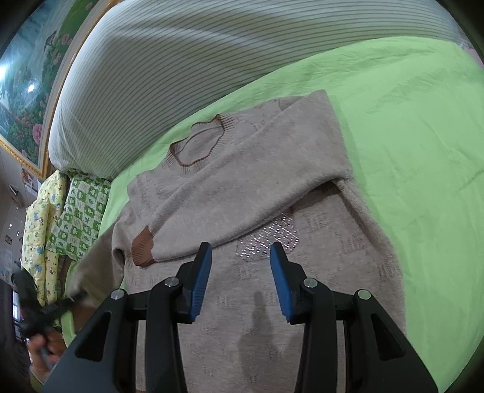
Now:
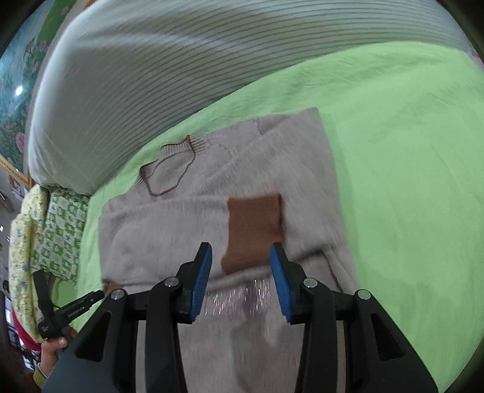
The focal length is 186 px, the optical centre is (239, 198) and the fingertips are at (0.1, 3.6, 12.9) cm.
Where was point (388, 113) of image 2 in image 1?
[382, 93]
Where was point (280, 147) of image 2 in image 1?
[298, 118]
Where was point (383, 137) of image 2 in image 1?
[378, 110]
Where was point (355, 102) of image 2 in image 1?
[355, 86]
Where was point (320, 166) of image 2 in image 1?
[330, 132]
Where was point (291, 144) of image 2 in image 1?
[306, 115]
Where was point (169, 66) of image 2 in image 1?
[200, 57]
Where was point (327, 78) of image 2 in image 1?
[332, 68]
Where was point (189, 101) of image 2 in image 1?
[217, 87]
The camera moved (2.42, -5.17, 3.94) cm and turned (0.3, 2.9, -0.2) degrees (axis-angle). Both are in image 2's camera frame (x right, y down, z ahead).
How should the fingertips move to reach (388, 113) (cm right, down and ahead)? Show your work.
In image 1: (382, 93)
Lens distortion: too large to triangulate
Depth ≈ 15.1 cm
Right of the camera ≈ 18.0 cm
Down from the camera ≈ -10.2 cm
From the fingertips = (right, down, depth) - fingertips = (18.0, -10.2, 15.1) - (0.1, 3.6, 12.9) = (17.9, -13.8, 2.2) cm
Between the fingers? no
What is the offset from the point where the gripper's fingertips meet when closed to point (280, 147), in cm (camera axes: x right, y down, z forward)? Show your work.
In image 1: (298, 118)
Lens distortion: too large to triangulate
Depth ≈ 19.3 cm
Right of the camera ≈ 4.5 cm
Down from the camera ≈ -5.6 cm
From the fingertips = (right, down, depth) - fingertips = (4.5, -5.6, 19.3) - (0.1, 3.6, 12.9) = (4.4, -9.2, 6.4) cm
Between the fingers? no
